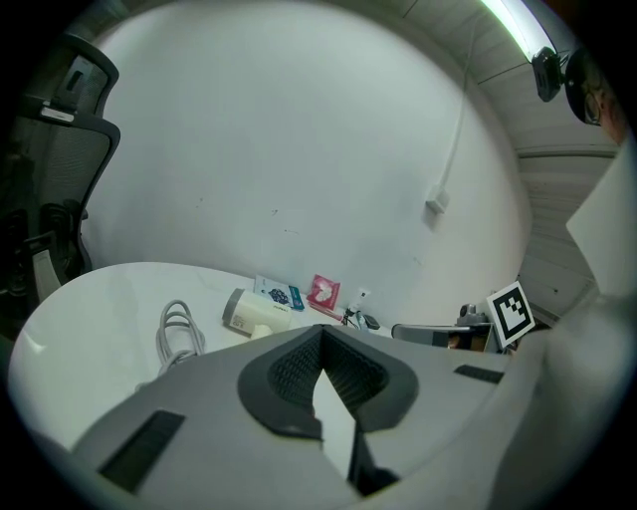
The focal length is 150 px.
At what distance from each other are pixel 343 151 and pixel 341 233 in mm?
272

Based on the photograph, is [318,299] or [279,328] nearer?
[279,328]

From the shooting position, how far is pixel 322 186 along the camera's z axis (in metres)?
0.450

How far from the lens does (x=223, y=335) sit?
0.219 meters

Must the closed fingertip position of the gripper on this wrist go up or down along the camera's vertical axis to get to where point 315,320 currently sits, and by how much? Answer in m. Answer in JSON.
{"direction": "down", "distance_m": 0.137}

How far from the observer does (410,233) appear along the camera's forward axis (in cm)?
53.8

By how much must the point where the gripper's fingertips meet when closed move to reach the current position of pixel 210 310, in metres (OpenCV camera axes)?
(-0.223, 0.059, 0.139)

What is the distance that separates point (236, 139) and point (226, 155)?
60 mm

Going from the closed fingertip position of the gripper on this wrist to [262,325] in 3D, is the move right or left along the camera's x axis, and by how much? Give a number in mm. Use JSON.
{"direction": "left", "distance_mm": 105}

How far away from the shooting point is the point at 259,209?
434mm

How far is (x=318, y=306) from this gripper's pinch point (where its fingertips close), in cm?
38.1

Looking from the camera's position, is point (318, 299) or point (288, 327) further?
point (318, 299)

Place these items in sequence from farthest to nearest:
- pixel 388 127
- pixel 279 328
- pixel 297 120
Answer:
pixel 388 127 > pixel 297 120 > pixel 279 328

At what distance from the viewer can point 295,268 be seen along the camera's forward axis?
0.493 m

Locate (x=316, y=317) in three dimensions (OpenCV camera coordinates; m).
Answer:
(-0.010, 0.188, 0.424)

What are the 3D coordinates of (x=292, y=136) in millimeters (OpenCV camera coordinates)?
(-85, -364, 396)

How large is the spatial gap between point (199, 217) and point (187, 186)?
115 mm

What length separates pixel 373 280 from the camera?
55.6cm

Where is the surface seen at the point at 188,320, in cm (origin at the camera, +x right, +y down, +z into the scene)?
(-21.9, 11.2, 19.3)

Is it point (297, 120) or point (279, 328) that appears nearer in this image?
point (279, 328)

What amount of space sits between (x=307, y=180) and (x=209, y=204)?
0.319 m

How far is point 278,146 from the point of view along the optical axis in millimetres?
398

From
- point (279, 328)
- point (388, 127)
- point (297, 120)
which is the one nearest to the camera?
point (279, 328)

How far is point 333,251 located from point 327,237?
5.3 centimetres

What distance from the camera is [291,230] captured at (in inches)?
18.30

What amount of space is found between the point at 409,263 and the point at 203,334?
686 millimetres

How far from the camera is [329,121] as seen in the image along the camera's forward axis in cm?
39.8
